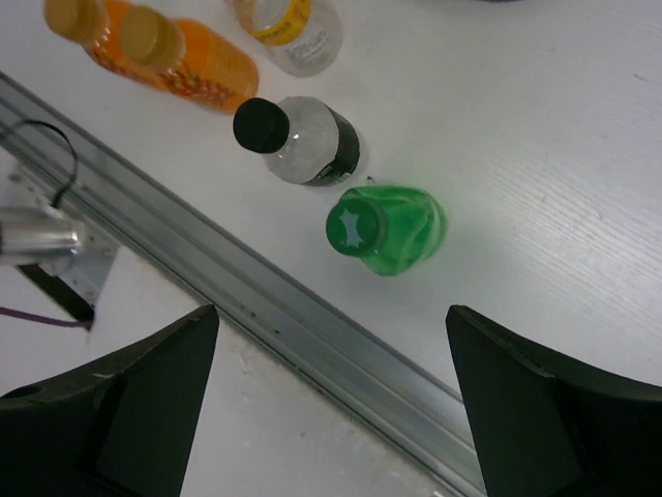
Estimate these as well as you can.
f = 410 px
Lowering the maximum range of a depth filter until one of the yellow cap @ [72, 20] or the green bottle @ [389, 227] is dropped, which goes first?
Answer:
The yellow cap
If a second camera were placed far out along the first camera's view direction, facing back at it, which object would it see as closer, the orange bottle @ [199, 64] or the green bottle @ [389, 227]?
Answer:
The orange bottle
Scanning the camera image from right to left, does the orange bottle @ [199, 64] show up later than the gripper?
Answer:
Yes
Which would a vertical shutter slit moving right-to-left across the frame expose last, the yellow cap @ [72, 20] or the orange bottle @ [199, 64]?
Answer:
The yellow cap
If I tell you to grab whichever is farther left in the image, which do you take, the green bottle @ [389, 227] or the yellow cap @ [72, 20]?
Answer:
The yellow cap
